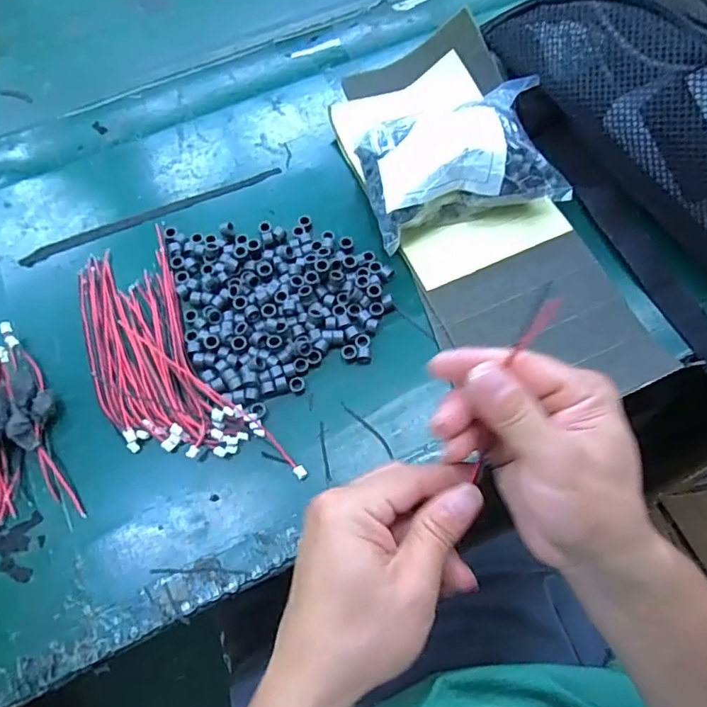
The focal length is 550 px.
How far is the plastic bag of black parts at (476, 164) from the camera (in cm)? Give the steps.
Endpoints: (383, 246), (572, 188)
True span ≈ 14.3 cm
Span in pixels = √((572 − 383)² + (246 − 188)²) = 198 px
Distance from the camera = focal length × true span / span in pixels = 550 × 14.3 / 198 = 39.7 cm
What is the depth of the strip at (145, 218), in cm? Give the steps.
Endpoints: (18, 263), (279, 169)
True span ≈ 21.4 cm
Span in pixels = √((279 − 18)² + (263 − 169)²) = 277 px
Distance from the camera = focal length × true span / span in pixels = 550 × 21.4 / 277 = 42.5 cm
